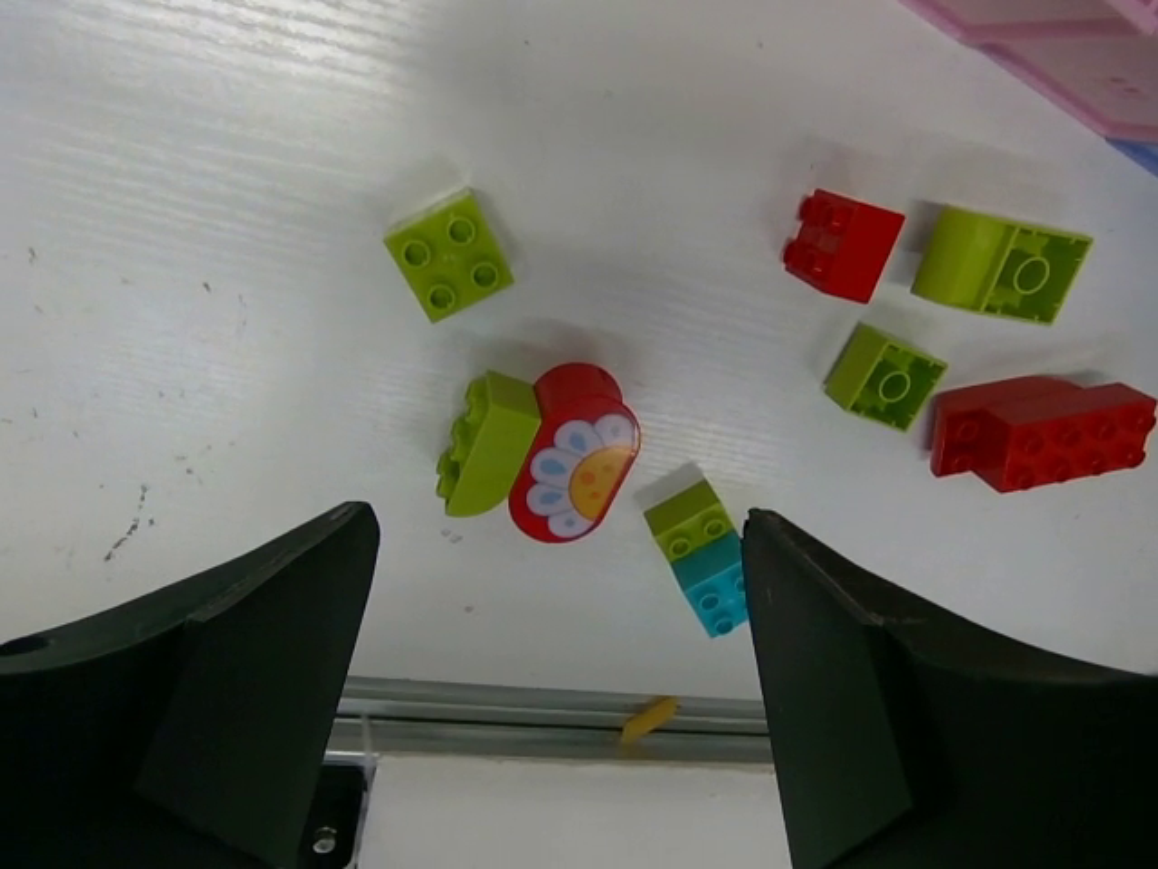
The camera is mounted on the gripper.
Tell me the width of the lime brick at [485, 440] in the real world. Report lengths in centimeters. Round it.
about 3 centimetres
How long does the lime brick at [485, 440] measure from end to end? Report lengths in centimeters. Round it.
about 5 centimetres
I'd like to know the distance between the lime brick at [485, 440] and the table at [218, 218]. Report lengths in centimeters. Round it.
about 11 centimetres
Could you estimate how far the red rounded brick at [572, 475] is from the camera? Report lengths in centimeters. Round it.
about 26 centimetres
